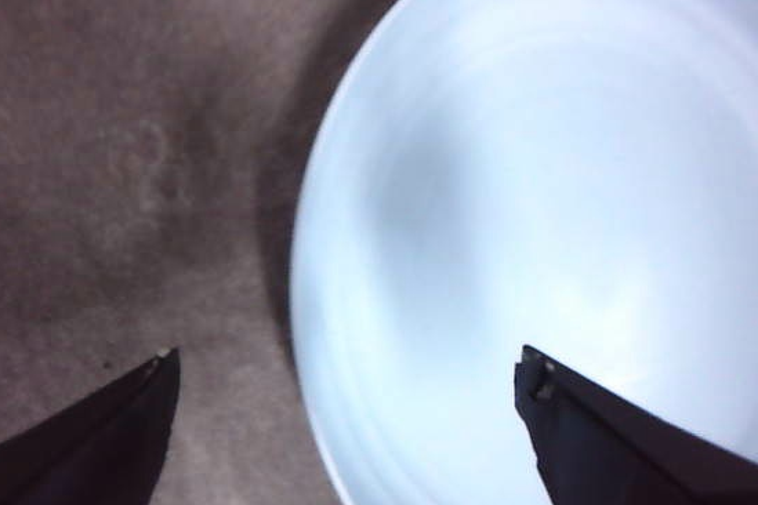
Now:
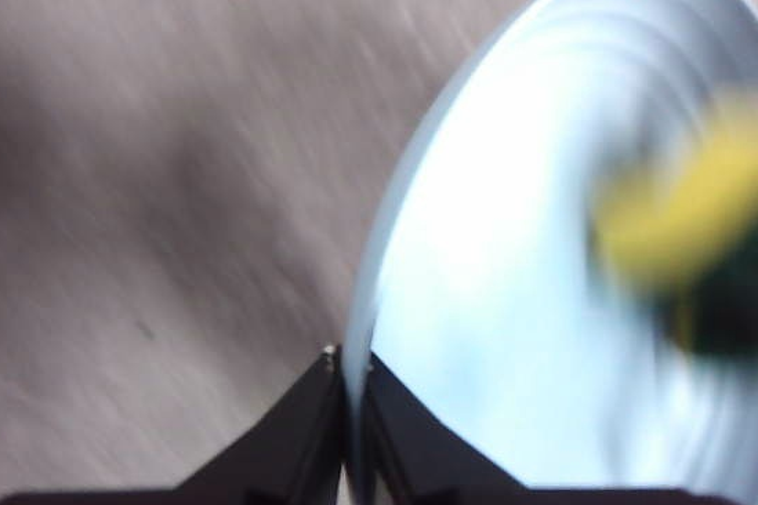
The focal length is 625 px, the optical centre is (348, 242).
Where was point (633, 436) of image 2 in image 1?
out of view
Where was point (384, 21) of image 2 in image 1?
out of view
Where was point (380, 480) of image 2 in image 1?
on the gripper
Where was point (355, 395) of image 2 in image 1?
on the gripper
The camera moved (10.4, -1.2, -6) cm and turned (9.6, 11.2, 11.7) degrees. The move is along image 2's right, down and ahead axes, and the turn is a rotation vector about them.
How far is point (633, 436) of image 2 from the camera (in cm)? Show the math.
Match in image 1: out of view, so can't triangulate
Estimated depth ≈ 19.6 cm
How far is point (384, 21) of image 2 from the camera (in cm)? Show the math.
Match in image 1: out of view, so can't triangulate
Estimated depth ≈ 34.0 cm
